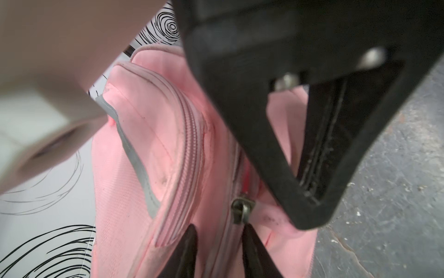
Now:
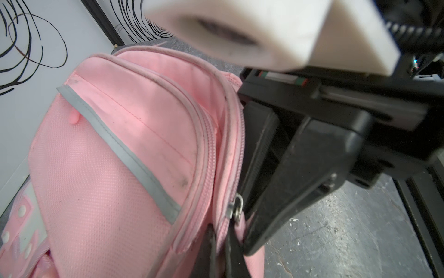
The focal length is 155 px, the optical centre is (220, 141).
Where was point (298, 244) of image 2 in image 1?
[358, 214]
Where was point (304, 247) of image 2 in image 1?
[369, 218]
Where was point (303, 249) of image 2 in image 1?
[367, 219]
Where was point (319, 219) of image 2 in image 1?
[388, 177]
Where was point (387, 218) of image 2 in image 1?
out of view
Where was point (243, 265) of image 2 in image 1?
on the gripper
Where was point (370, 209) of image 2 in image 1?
out of view
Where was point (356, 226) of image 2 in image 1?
out of view
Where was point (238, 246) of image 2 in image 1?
on the gripper
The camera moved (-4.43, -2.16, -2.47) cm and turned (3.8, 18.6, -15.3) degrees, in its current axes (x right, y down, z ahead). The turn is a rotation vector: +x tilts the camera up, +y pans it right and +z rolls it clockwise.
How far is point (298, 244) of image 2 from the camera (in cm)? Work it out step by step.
Match in image 1: (358, 214)
Lens distortion: small, but non-square pixels can throw off triangulation
Depth ≈ 20.4 cm
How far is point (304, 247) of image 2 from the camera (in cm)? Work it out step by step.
Match in image 1: (369, 218)
Lens distortion: small, but non-square pixels can throw off triangulation
Depth ≈ 20.1 cm
